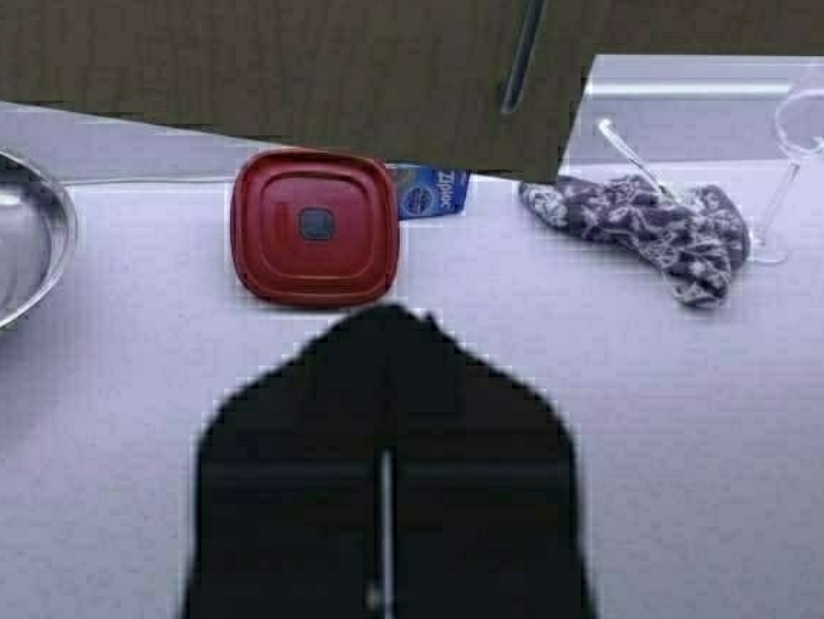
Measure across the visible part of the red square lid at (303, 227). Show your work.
Real size ≈ 13.8 cm
Edges: (230, 227), (397, 227)
Apparent size = 397 − 230 = 167 px
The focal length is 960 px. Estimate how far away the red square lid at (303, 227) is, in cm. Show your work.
Distance from the camera = focal length × real size / apparent size = 960 × 13.8 / 167 = 79.3 cm
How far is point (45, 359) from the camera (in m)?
0.68
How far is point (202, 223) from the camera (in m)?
0.82
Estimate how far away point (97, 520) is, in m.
0.59
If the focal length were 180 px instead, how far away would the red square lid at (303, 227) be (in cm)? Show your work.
Distance from the camera = focal length × real size / apparent size = 180 × 13.8 / 167 = 14.9 cm
